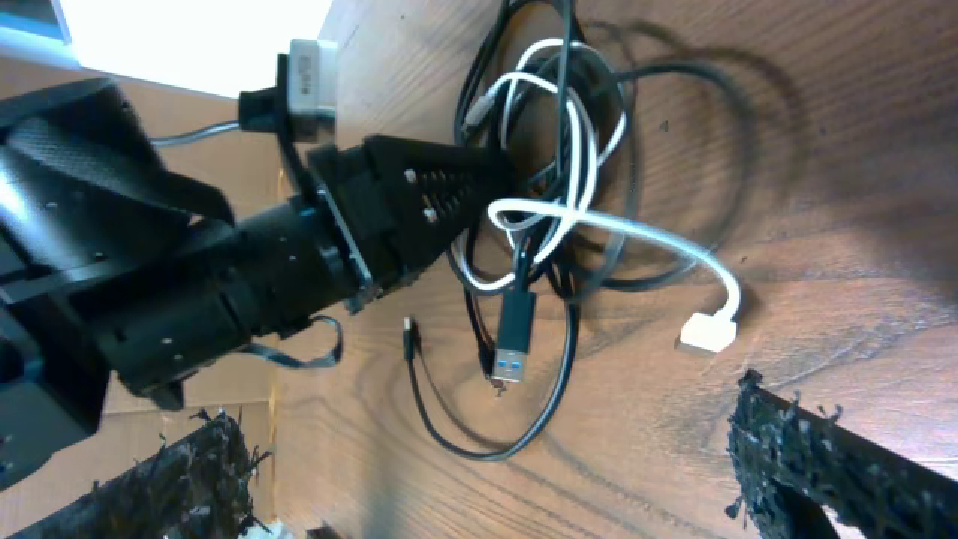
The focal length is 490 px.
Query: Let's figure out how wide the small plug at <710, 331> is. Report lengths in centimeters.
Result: 1.8 cm.
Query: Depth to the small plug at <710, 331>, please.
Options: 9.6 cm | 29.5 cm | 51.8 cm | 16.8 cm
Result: 16.8 cm
